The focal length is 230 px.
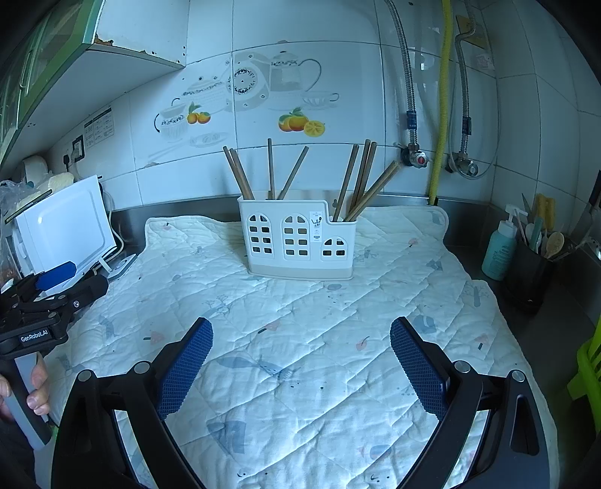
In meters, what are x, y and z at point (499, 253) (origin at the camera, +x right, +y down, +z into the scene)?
(0.408, -0.004, 0.343)

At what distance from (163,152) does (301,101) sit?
0.37m

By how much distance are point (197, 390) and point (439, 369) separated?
25.4cm

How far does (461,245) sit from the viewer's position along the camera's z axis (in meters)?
0.50

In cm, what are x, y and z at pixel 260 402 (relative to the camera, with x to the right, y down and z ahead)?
(-4.2, 15.5, 20.8)

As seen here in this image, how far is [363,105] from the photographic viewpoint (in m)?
0.40

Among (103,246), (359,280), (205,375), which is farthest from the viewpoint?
(103,246)

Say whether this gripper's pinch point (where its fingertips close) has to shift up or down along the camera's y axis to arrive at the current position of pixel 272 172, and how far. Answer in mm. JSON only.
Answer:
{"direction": "up", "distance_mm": 212}

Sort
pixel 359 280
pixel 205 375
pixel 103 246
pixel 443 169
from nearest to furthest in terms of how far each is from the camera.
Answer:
pixel 205 375 < pixel 359 280 < pixel 443 169 < pixel 103 246

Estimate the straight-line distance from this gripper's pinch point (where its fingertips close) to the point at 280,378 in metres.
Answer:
0.15

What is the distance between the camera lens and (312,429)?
178mm

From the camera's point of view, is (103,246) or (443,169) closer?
(443,169)

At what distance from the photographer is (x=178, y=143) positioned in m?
0.47

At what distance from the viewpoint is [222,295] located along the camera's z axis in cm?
36.9

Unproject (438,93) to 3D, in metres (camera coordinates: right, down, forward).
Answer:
(0.313, -0.365, 0.354)

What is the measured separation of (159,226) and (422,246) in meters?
0.67

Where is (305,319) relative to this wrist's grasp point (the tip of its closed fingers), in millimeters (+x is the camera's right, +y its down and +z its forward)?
(7, 53, 188)

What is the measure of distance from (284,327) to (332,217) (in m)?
0.18

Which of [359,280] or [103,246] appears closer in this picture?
[359,280]

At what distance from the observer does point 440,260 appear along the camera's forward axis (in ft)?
1.41

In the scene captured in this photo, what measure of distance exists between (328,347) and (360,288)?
0.13 m

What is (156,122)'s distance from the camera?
0.44 metres

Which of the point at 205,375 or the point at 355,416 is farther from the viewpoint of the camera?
the point at 205,375

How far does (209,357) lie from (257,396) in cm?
8.6

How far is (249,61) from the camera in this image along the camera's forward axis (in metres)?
0.36

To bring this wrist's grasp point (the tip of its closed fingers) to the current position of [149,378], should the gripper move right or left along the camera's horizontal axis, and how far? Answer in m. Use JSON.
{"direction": "left", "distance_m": 0.050}

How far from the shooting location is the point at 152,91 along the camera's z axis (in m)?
0.39
